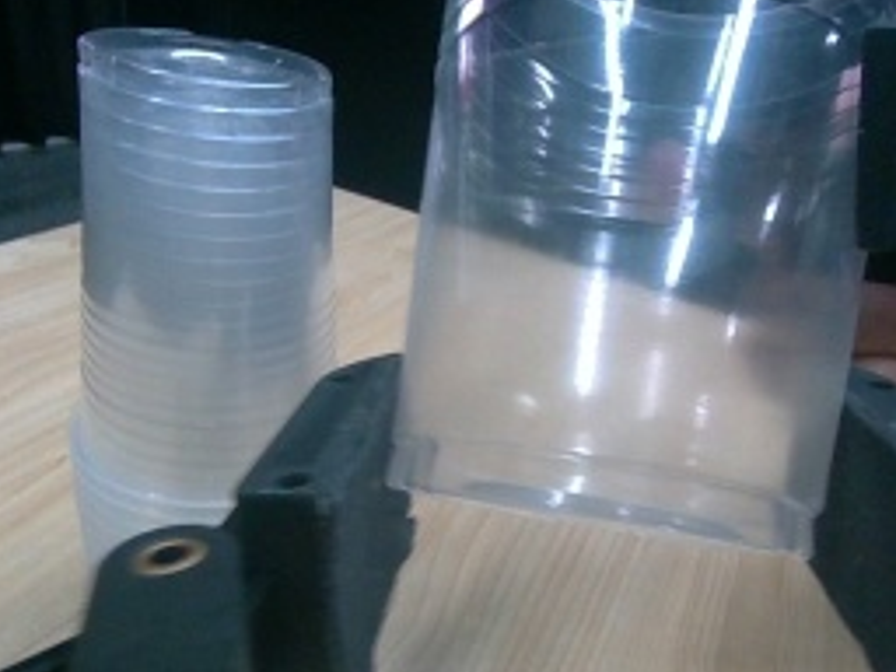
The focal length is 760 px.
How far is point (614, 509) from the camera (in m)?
0.077
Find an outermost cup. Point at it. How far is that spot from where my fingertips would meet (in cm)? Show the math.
Where the fingertips would meet: at (596, 443), depth ≈ 11.4 cm
Outermost cup: at (638, 278), depth ≈ 7.8 cm
Ahead = object depth - fingertip depth = 7.8 - 11.4 = -3.6 cm
Right of the fingertips ≈ 0.1 cm
Down from the fingertips ≈ -1.9 cm
Distance = √(ahead² + right² + down²) = √((-3.6)² + 0.1² + (-1.9)²) = 4.1 cm
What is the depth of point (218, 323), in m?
0.165
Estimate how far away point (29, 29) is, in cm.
207.6
